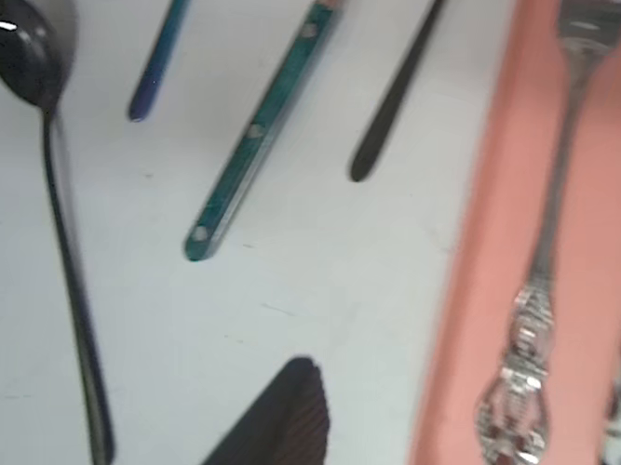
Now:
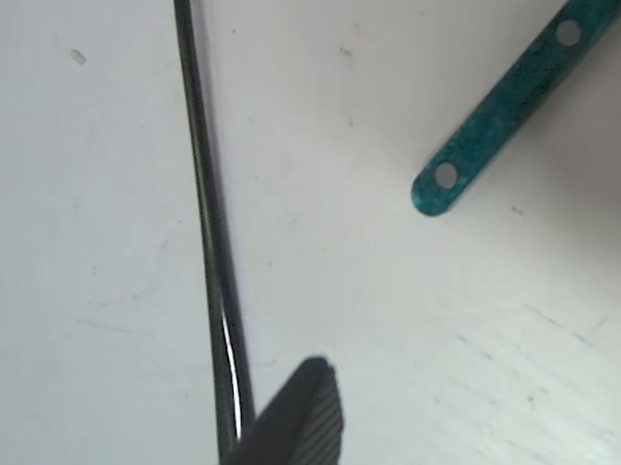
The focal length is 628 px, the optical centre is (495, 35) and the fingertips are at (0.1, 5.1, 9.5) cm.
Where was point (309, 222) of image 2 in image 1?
[133, 288]
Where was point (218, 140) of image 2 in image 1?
[79, 250]
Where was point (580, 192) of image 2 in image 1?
[278, 225]
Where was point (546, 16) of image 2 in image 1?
[243, 125]
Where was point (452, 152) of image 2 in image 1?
[203, 219]
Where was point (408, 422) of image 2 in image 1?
[200, 399]
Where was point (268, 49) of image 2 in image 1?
[103, 186]
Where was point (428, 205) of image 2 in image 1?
[193, 255]
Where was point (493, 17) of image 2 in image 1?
[223, 132]
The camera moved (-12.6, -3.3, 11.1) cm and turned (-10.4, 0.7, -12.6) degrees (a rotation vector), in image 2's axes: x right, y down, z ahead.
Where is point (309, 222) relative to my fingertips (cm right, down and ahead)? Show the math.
In image 1: (133, 288)
Lens distortion: small
With the camera's turn undone = (133, 288) rotated by (10.4, -0.7, 12.6) degrees = (106, 85)
Shift in x = 106 - 309 = -203 px
Pixels from centre = 106 - 495 = -389 px
Depth = (focal length * move right - pixels from centre * move ahead) / shift = (628 * (-12.6) - (-389) * 11.1) / (-203) = (-7912.8 - (-4317.9)) / (-203) = -3594.9 / (-203) = 17.7 cm
Right of the camera ≈ -5.3 cm
Down from the camera ≈ 4.9 cm
Offset = (right, down, depth) - fingertips = (-5.3, 4.9, 17.7) - (0.1, 5.1, 9.5) = (-5.4, -0.2, 8.2) cm
Between the fingers? no
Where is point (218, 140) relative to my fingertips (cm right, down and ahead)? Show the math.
In image 1: (79, 250)
Lens distortion: small
With the camera's turn undone = (79, 250) rotated by (10.4, -0.7, 12.6) degrees = (57, 38)
Shift in x = 57 - 218 = -161 px
Pixels from centre = 57 - 495 = -438 px
Depth = (focal length * move right - pixels from centre * move ahead) / shift = (628 * (-12.6) - (-438) * 11.1) / (-161) = (-7912.8 - (-4861.8)) / (-161) = -3051 / (-161) = 19.0 cm
Right of the camera ≈ -8.4 cm
Down from the camera ≈ 3.0 cm
Offset = (right, down, depth) - fingertips = (-8.4, 3.0, 19.0) - (0.1, 5.1, 9.5) = (-8.5, -2.1, 9.5) cm
Between the fingers? no
